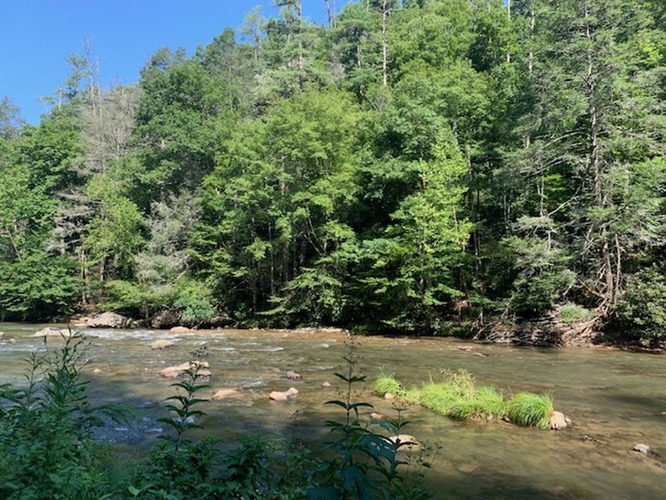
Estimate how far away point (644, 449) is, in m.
6.926
